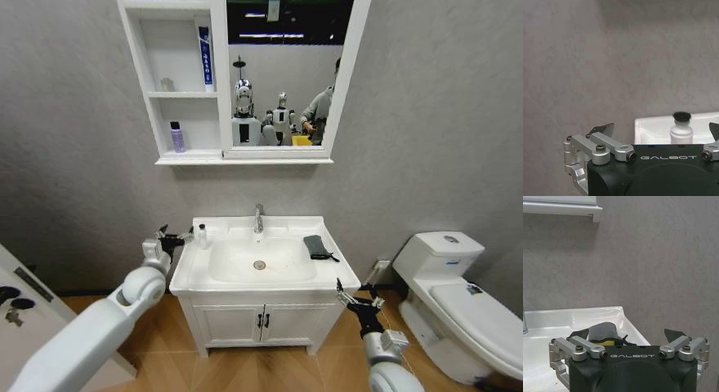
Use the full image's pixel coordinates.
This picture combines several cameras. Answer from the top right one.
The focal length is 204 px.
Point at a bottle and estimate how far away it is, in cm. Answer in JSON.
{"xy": [682, 129], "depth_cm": 34.1}
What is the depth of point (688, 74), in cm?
52.8
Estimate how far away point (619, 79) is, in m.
0.526
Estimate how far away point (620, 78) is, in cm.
52.6
